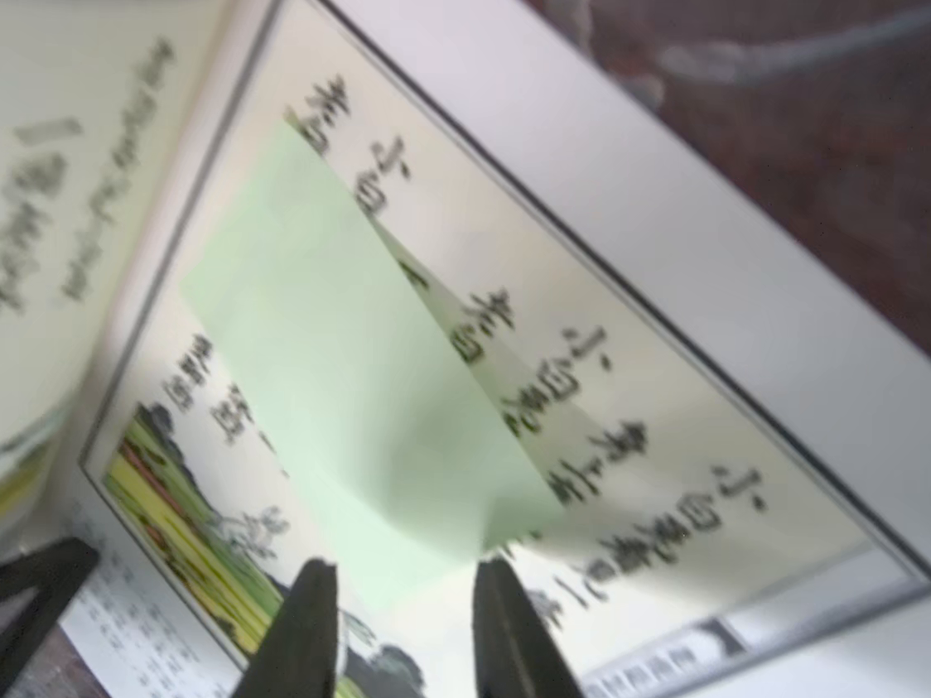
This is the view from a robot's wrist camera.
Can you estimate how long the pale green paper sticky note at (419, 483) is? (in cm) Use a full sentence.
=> Measured end to end, the pale green paper sticky note at (419, 483) is approximately 8.2 cm.
